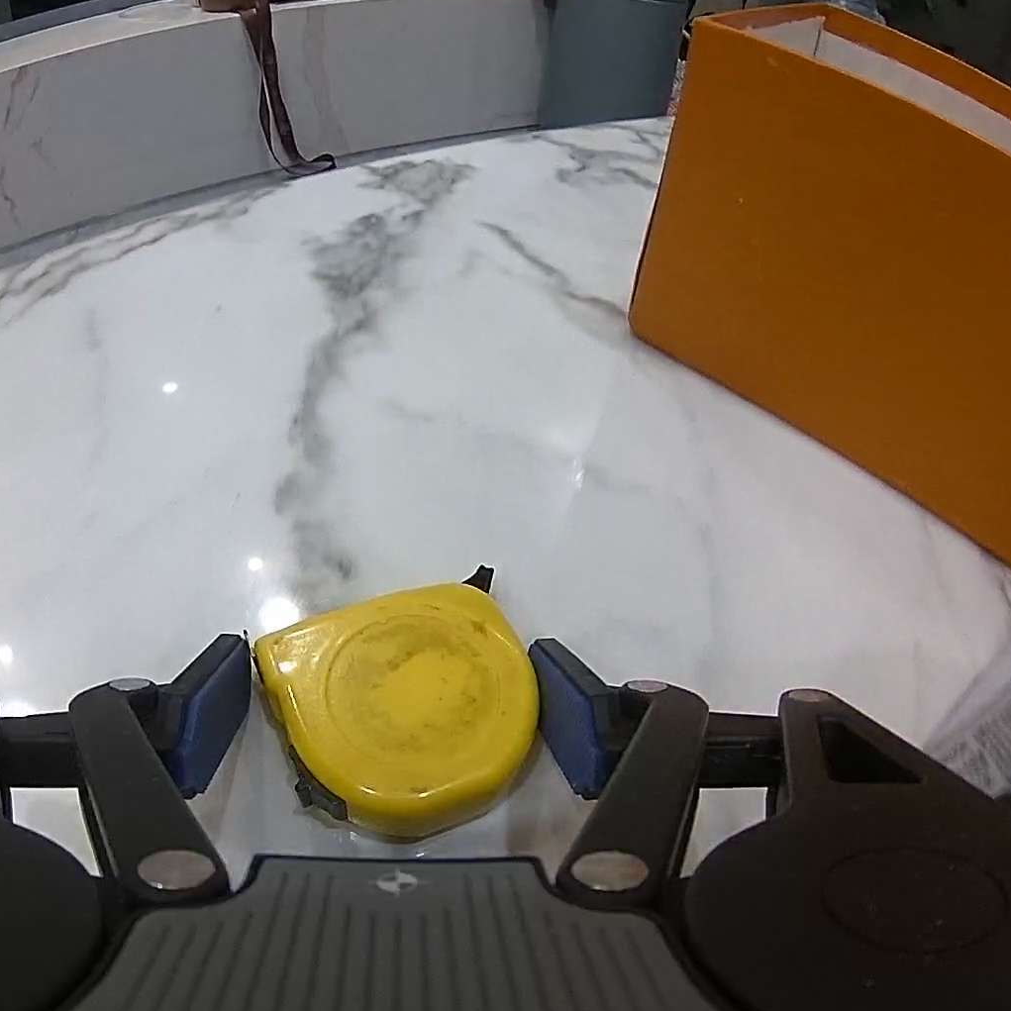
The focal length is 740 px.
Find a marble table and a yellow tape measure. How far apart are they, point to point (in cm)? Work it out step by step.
Marble table: at (96, 413), depth: about 21.9 cm
Yellow tape measure: at (401, 702), depth: about 12.1 cm
Difference across the image: about 11.2 cm
Depth difference = 21.9 - 12.1 = 9.8 cm
Distance = sqrt(difference across the image^2 + depth difference^2) = sqrt(11.2^2 + 9.8^2) = 14.9 cm
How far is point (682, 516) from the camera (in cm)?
19.6
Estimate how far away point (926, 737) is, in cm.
14.6
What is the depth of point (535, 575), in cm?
18.3
